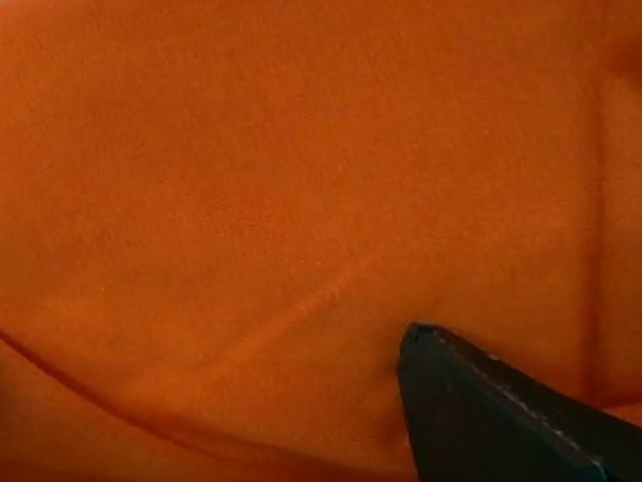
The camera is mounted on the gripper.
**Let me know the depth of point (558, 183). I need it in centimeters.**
14.4

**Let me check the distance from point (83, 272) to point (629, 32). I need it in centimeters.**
9.2

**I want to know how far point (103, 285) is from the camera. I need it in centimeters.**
13.9

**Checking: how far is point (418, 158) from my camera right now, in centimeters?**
14.4

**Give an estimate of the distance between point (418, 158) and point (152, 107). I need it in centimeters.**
4.3

